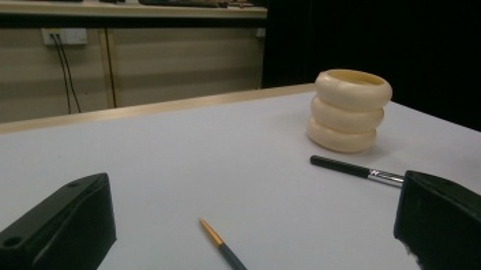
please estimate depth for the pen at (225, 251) Close to 9.8 inches.
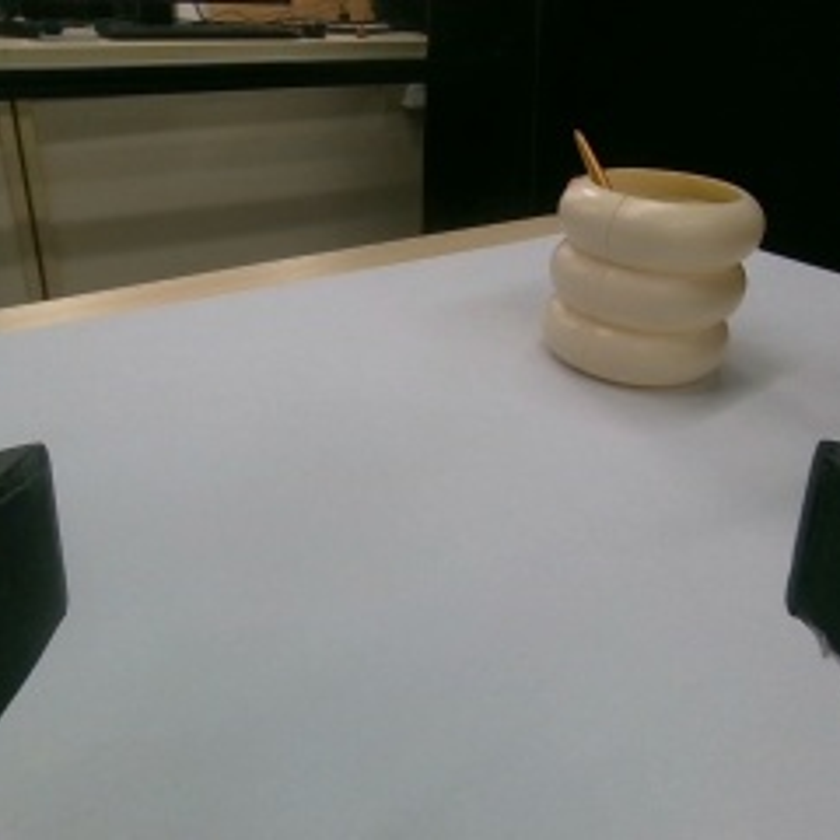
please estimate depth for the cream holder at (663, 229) Close to 14.3 inches.
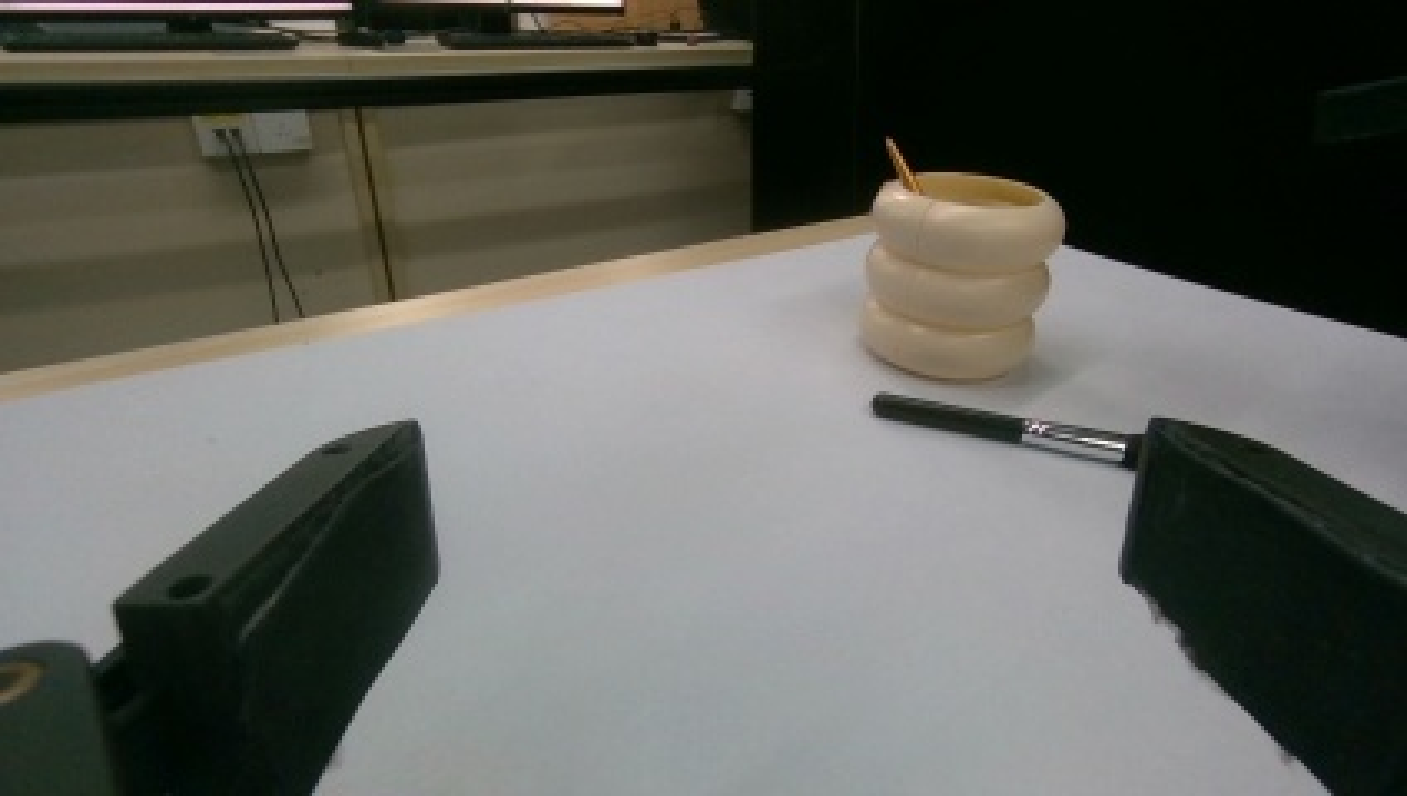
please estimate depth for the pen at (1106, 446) Close to 13.4 inches.
